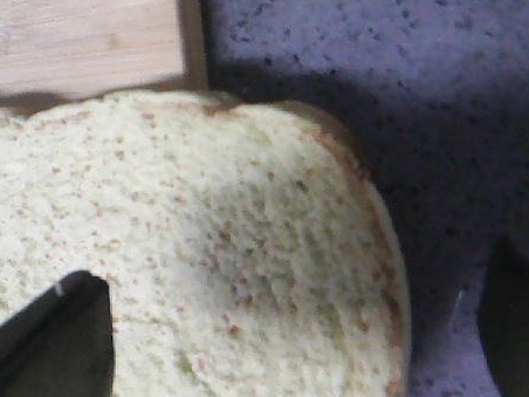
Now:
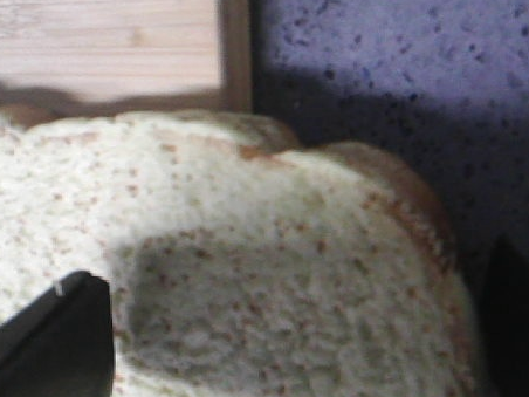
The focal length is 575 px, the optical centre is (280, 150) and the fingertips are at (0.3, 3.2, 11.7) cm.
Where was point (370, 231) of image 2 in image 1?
[306, 157]
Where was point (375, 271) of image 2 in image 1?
[312, 188]
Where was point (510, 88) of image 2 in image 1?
[400, 57]
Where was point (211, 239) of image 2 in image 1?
[186, 184]
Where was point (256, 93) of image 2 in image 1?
[211, 82]
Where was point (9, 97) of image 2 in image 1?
[5, 102]
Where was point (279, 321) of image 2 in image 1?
[244, 242]
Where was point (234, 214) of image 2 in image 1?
[203, 161]
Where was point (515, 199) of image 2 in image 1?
[414, 140]
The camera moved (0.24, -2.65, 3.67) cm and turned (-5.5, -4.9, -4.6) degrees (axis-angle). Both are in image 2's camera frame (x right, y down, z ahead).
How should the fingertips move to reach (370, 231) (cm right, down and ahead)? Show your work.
Same point in image 1: (306, 157)
Lens distortion: small
Without the rotation = (306, 157) rotated by (5.5, 4.9, 4.6) degrees = (357, 106)
Disparity in y = 106 − 231 = -125 px
Pixels from centre = 106 − 150 = -44 px
Depth = (focal length × move down − pixels from centre × move ahead) / disparity = (575 × (-2.65) − (-44) × 3.67) / (-125) = (-1523.75 − (-161.48)) / (-125) = -1362.27 / (-125) = 10.9 cm
Right of the camera = (x − centre x) × depth / focal length = (370 − 280) × 10.9 / 575 = 1.7 cm
Down from the camera = (y − centre y) × depth / focal length = (231 − 150) × 10.9 / 575 = 1.5 cm
Offset = (right, down, depth) − fingertips = (1.7, 1.5, 10.9) − (0.3, 3.2, 11.7) = (1.4, -1.7, -0.8) cm
Would the fingertips close on that exact spot? maybe
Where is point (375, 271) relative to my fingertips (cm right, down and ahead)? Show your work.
Same point in image 1: (312, 188)
Lens distortion: small
Without the rotation = (312, 188) rotated by (5.5, 4.9, 4.6) degrees = (361, 137)
Disparity in y = 137 − 271 = -134 px
Pixels from centre = 137 − 150 = -13 px
Depth = (focal length × move down − pixels from centre × move ahead) / disparity = (575 × (-2.65) − (-13) × 3.67) / (-134) = (-1523.75 − (-47.71)) / (-134) = -1476.04 / (-134) = 11.0 cm
Right of the camera = (x − centre x) × depth / focal length = (375 − 280) × 11.0 / 575 = 1.8 cm
Down from the camera = (y − centre y) × depth / focal length = (271 − 150) × 11.0 / 575 = 2.3 cm
Offset = (right, down, depth) − fingertips = (1.8, 2.3, 11.0) − (0.3, 3.2, 11.7) = (1.5, -0.9, -0.7) cm
Would the fingertips close on that exact spot? maybe
